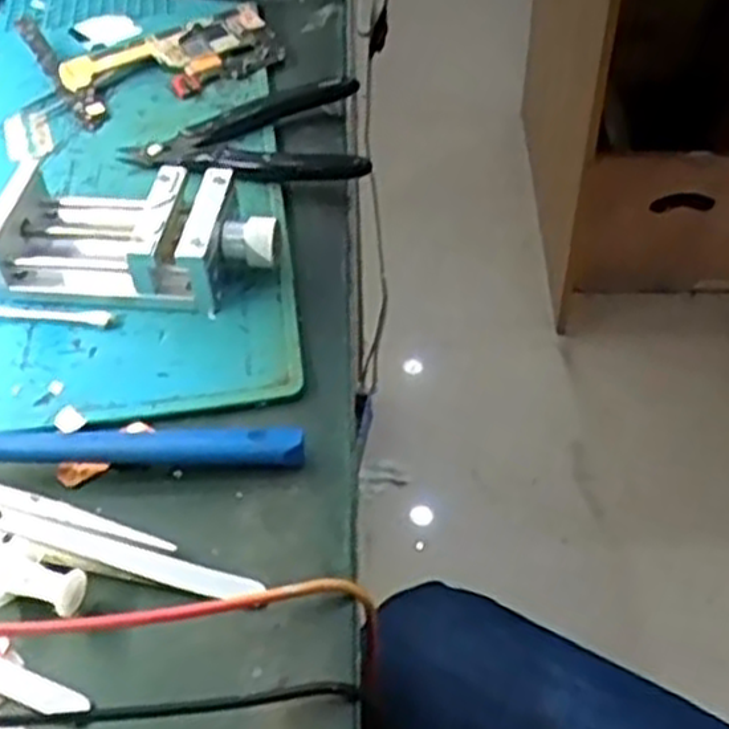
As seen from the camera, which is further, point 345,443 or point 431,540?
point 431,540

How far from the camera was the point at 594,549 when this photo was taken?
1190 millimetres

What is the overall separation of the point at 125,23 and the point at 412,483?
80.7 centimetres

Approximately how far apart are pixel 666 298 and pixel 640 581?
0.532 metres

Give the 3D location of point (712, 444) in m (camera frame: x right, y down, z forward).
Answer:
(0.470, 0.108, 1.326)

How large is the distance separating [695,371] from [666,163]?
12.36 inches

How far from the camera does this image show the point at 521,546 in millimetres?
1205

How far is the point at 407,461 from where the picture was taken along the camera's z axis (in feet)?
4.189

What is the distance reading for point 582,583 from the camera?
1.201m

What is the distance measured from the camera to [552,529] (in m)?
1.200

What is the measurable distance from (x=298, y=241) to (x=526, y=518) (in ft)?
2.764

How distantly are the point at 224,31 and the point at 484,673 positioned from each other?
395 millimetres

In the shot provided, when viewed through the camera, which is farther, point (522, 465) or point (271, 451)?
point (522, 465)

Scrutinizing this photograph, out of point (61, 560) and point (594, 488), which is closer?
point (61, 560)

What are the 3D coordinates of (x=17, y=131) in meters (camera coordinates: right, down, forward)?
(-0.178, -0.120, 0.492)

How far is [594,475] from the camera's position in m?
1.282

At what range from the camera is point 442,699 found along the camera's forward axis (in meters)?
0.556

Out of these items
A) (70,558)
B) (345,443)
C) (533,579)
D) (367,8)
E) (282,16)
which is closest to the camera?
(70,558)

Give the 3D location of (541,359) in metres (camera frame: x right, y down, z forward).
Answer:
(0.269, -0.007, 1.486)

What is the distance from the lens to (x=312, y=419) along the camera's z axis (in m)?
0.360

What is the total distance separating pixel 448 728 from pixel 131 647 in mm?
291

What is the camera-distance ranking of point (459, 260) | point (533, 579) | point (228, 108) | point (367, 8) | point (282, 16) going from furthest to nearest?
point (459, 260) > point (533, 579) > point (367, 8) > point (282, 16) > point (228, 108)

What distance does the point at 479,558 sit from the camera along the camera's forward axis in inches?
48.11
